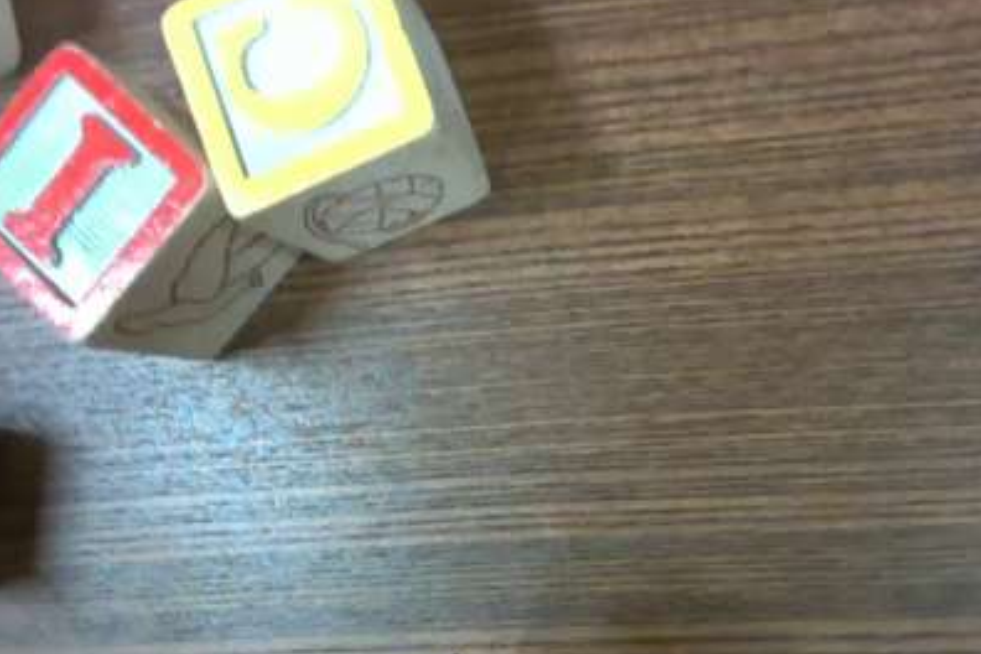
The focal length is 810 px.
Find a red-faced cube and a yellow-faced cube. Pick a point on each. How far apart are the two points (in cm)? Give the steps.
Red-faced cube: pixel (80, 196), depth ≈ 10.4 cm
Yellow-faced cube: pixel (305, 53), depth ≈ 10.1 cm
Offset across the image ≈ 3.5 cm
Depth offset = 10.4 - 10.1 = 0.3 cm
Straight-line distance = sqrt(offset across the image^2 + depth offset^2) = sqrt(3.5^2 + 0.3^2) = 3.5 cm
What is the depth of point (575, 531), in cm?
12.6
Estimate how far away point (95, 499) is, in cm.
13.7
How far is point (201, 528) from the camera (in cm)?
13.4
